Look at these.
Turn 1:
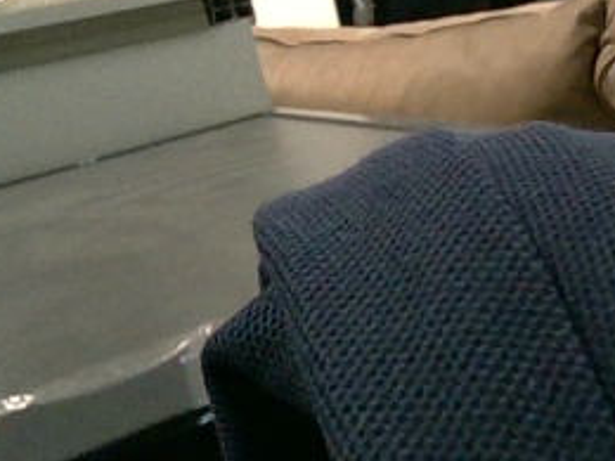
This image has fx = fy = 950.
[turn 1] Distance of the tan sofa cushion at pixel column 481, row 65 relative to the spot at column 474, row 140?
about 72.3 cm

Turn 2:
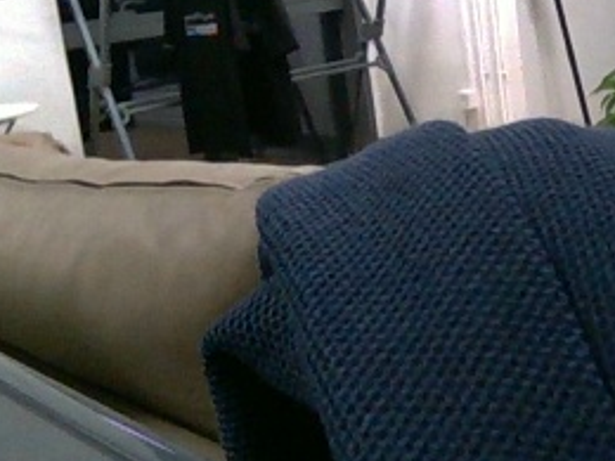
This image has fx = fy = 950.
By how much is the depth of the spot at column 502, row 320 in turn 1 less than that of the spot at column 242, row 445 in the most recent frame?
2.4 cm

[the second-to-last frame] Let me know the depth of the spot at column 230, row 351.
about 8.3 cm

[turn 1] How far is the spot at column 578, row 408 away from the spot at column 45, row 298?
about 31.7 cm

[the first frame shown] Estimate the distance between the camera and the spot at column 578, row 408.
about 6.1 cm

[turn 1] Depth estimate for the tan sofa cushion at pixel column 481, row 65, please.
about 77.8 cm

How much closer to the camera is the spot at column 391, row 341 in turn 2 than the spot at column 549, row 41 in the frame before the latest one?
65.7 cm

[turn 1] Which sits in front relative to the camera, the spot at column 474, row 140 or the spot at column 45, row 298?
the spot at column 474, row 140

